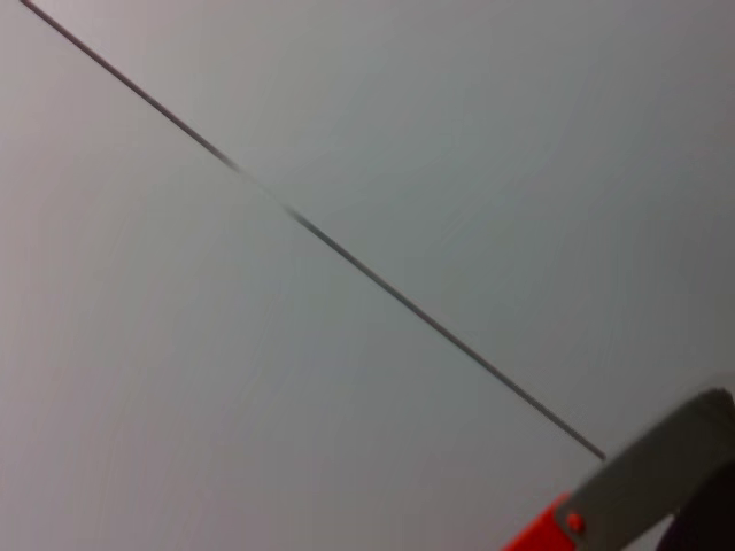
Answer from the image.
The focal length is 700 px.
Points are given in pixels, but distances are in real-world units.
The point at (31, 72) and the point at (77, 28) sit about 5 cm from each other.
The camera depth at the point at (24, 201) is 48 cm.
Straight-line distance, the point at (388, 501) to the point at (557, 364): 14 cm.
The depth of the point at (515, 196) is 48 cm.
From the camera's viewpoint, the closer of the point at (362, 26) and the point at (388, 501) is the point at (388, 501).
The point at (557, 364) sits 45 cm from the camera.
